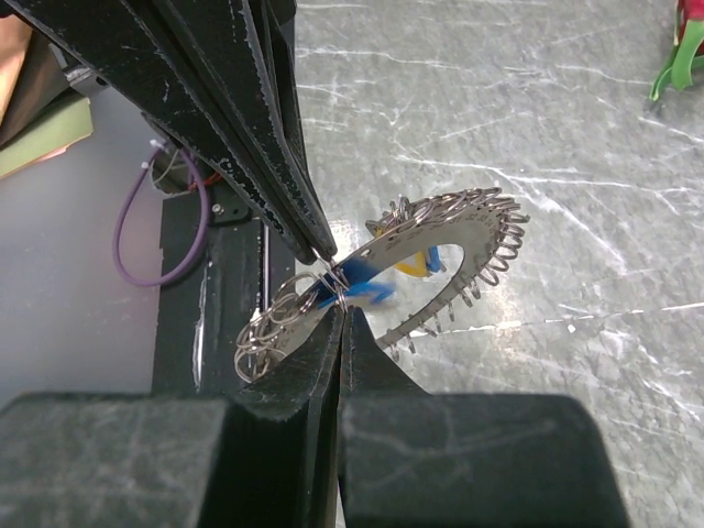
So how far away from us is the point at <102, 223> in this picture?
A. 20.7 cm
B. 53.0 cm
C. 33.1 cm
B. 53.0 cm
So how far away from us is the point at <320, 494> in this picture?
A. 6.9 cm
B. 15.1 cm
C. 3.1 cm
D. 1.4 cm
A. 6.9 cm
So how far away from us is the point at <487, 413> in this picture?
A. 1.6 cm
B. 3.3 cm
B. 3.3 cm
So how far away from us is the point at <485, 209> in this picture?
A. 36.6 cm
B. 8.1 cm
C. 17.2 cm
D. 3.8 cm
C. 17.2 cm
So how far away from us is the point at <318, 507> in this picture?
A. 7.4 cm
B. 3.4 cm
A. 7.4 cm
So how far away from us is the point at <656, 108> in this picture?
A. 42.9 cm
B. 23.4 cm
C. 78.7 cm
A. 42.9 cm
